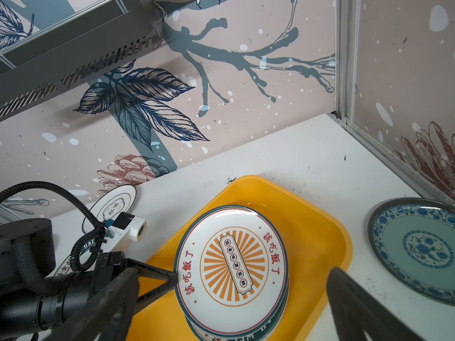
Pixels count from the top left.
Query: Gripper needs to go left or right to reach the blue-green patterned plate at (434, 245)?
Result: Right, no doubt.
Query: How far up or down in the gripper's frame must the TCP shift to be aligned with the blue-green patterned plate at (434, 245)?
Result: You'd move 13.6cm down.
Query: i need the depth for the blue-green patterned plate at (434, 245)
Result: It's 28.5cm away.
